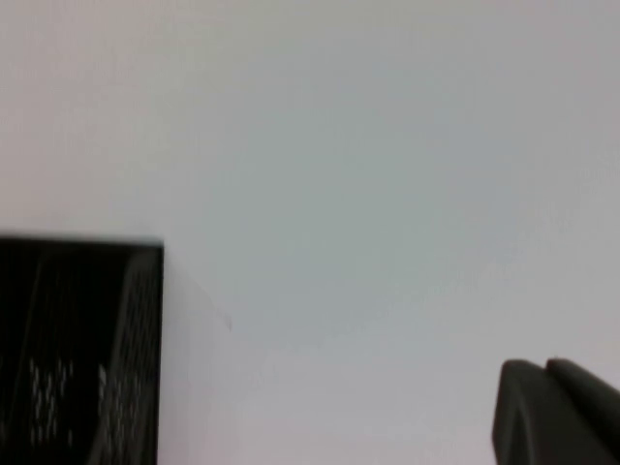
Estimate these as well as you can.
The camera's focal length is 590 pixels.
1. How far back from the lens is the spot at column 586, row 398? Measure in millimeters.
approximately 97 mm
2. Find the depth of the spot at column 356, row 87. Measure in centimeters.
approximately 53.5 cm
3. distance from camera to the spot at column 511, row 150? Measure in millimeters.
approximately 536 mm
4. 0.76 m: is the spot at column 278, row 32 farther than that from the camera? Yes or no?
no
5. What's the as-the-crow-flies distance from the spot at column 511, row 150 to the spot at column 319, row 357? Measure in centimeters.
approximately 26.3 cm
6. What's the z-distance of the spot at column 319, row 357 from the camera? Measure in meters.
approximately 0.569 m
